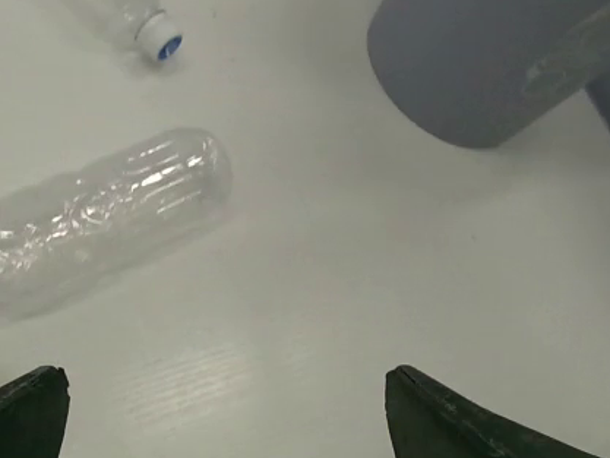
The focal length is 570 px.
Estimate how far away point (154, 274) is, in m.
0.401
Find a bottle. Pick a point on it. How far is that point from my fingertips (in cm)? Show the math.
Where the fingertips would meet: at (227, 373), depth ≈ 14.9 cm
Bottle: at (46, 240), depth ≈ 32.8 cm
Ahead = object depth - fingertip depth = 32.8 - 14.9 = 17.9 cm
Right of the fingertips ≈ -11.1 cm
Down from the fingertips ≈ -5.7 cm
Straight-line distance = √(ahead² + right² + down²) = √(17.9² + (-11.1)² + (-5.7)²) = 21.8 cm
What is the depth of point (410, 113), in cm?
55.2
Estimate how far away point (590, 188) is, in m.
0.626
